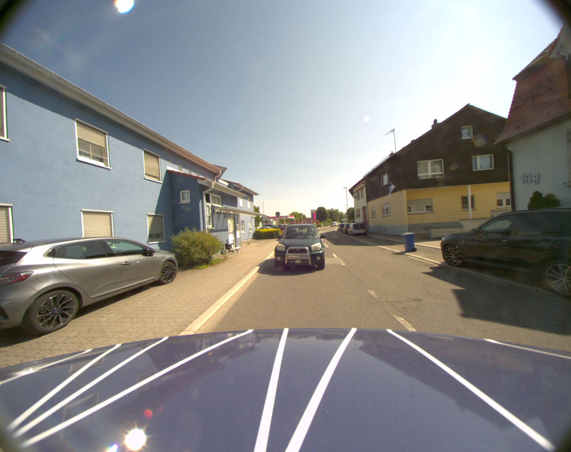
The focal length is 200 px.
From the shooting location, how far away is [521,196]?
8353 millimetres

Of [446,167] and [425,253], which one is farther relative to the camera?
[446,167]

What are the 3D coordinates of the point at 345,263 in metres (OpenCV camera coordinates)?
(2.56, 1.52, 8.72)

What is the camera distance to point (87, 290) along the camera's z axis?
355cm

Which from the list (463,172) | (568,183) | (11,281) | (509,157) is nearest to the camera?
(11,281)

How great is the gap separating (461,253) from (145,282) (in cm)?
883

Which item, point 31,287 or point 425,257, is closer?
point 31,287

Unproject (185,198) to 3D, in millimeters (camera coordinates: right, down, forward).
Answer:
(-5008, -1491, 9938)

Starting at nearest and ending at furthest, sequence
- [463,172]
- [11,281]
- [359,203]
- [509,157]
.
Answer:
[11,281]
[509,157]
[463,172]
[359,203]

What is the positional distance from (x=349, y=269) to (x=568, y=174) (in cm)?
805

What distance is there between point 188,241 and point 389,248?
442 inches

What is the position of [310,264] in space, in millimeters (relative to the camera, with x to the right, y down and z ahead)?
(785, 1216, 6737)

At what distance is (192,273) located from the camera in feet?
24.6

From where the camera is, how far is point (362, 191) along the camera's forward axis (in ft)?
99.6

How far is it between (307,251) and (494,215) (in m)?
15.0

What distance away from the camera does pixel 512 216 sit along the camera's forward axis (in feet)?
28.8

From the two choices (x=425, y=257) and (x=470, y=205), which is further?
(x=470, y=205)

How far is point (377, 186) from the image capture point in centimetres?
2349

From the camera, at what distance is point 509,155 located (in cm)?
857

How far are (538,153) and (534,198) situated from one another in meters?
1.92

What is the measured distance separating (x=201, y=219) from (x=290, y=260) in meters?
5.48

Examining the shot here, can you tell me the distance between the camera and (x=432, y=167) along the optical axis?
17537 mm

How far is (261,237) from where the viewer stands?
2417 cm
